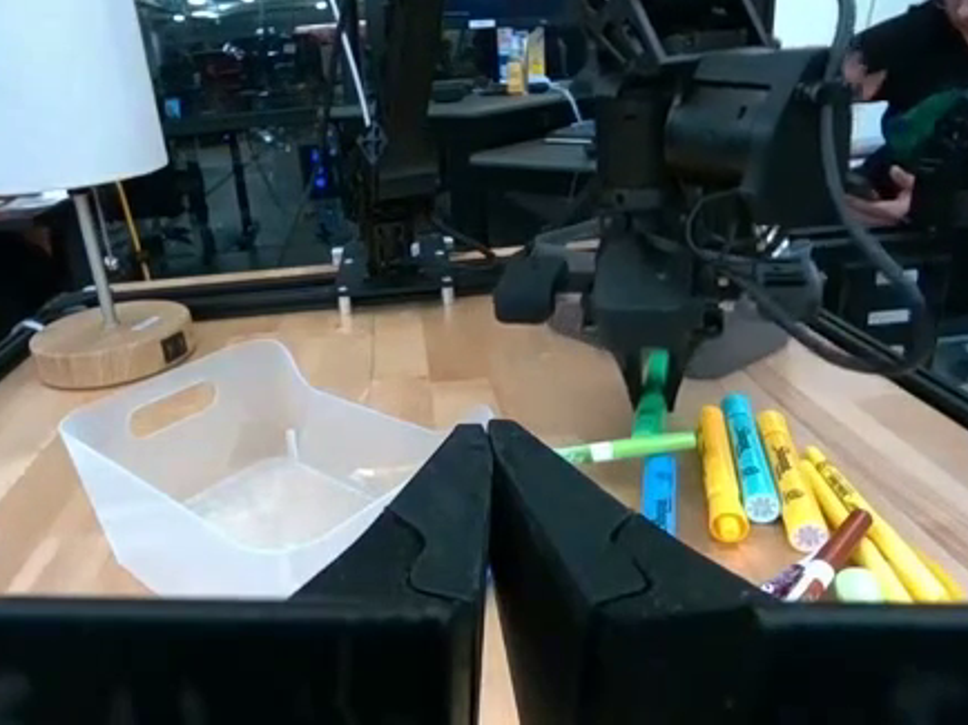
To narrow the gap to the yellow highlighter at pixel x=920, y=581, which vertical direction should the gripper move in the picture?
=> down
From the camera's viewpoint, is the yellow marker at pixel x=806, y=527 to the left of the gripper? Answer yes or no.
=> no
With the yellow highlighter at pixel x=920, y=581 as the fixed target, is the green marker at pixel x=676, y=442 moved down or up in the image?
=> down
In relation to the teal marker at pixel x=757, y=478, is the yellow highlighter at pixel x=920, y=581 right or left in the image?
=> right
in this photo, which way does the green marker at pixel x=676, y=442 have to slide to end up at the yellow highlighter at pixel x=920, y=581: right or left?
=> right
Does a 400 mm forward stroke of the gripper carry the fingertips past the teal marker at pixel x=757, y=478? Answer yes or no.
=> yes
